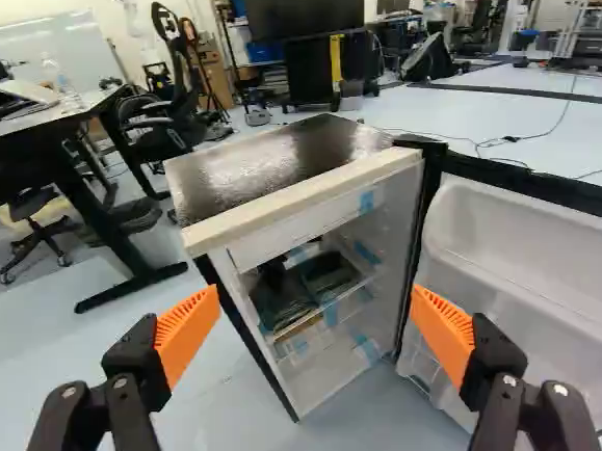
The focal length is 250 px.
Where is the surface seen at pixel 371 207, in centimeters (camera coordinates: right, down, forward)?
(17.2, -4.3, 59.2)

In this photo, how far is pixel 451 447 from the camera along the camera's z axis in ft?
2.132

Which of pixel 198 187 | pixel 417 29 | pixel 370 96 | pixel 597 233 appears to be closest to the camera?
pixel 597 233

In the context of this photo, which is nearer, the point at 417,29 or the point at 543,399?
the point at 543,399

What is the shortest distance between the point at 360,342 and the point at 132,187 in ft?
8.531

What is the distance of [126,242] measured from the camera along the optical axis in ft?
3.954

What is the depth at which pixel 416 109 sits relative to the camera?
332.7 cm

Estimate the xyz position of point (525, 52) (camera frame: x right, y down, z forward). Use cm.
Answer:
(445.5, -344.8, 463.6)

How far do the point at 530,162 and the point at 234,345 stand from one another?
8.108 ft

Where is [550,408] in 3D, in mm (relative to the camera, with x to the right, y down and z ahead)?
(97, 71, 84)

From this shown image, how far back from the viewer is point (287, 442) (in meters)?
0.735

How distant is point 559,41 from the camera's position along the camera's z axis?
3.615 meters

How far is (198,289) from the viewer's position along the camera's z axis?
4.262ft

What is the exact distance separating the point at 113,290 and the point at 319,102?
3.600 m

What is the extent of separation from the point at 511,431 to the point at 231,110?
5.134 metres

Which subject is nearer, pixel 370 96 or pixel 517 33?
pixel 370 96

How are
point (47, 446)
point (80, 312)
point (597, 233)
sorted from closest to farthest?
point (47, 446)
point (597, 233)
point (80, 312)

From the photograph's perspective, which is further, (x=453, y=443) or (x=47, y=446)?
(x=453, y=443)

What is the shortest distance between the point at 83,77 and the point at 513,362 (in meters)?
4.828

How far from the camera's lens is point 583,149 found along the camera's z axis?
1.883 meters

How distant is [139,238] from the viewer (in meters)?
1.295

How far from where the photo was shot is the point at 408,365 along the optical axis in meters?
0.737

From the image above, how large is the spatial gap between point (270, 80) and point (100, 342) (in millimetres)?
4476
